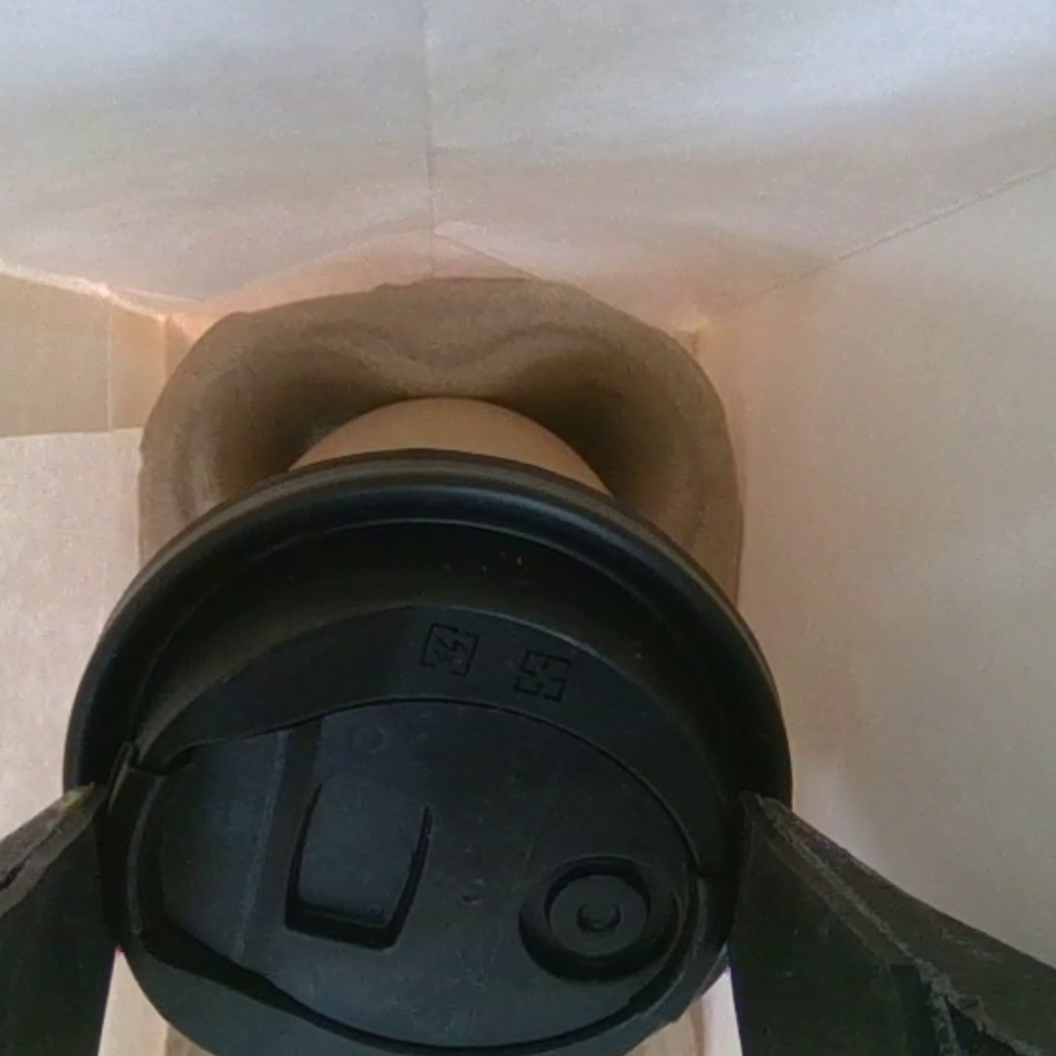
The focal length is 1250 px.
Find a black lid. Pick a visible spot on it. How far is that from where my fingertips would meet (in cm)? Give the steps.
Where the fingertips would meet: pixel (428, 837), depth: about 14.9 cm
Black lid: pixel (429, 729), depth: about 13.2 cm
Ahead = object depth - fingertip depth = 13.2 - 14.9 = -1.7 cm
Right of the fingertips: about 0.0 cm
Down from the fingertips: about -1.3 cm
Total distance = sqrt(ahead^2 + right^2 + down^2) = sqrt((-1.7)^2 + 0.0^2 + (-1.3)^2) = 2.1 cm
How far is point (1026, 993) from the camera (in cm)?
9.0
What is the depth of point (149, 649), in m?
0.140
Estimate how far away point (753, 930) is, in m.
0.136
